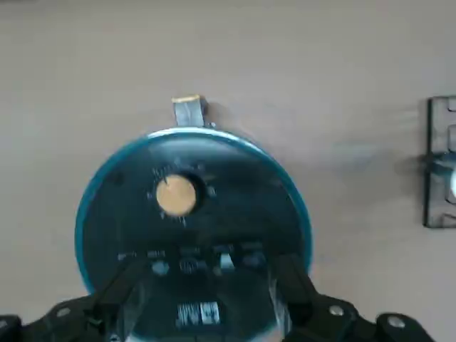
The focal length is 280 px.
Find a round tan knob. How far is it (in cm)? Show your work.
Position in the image: (176, 192)
Endpoints: (166, 176), (185, 214)
Span in pixels = sqrt((185 - 166)**2 + (214 - 176)**2) = 42 px
Real span ~ 3.2 cm
Distance = focal length * real span / span in pixels = 280 * 3.2 / 42 = 21.3 cm
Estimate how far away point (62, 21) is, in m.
0.467
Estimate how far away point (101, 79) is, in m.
0.478
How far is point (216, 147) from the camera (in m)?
0.224
